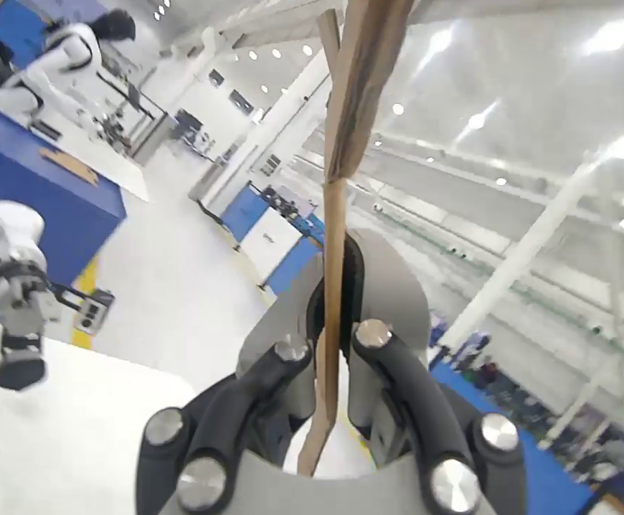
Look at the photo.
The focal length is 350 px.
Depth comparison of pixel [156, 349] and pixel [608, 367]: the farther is pixel [608, 367].
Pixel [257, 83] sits 6.9 m from the camera.
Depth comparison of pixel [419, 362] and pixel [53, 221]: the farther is pixel [53, 221].
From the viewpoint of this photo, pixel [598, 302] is 4.5 m away.
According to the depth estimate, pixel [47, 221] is 1.2 m from the camera.
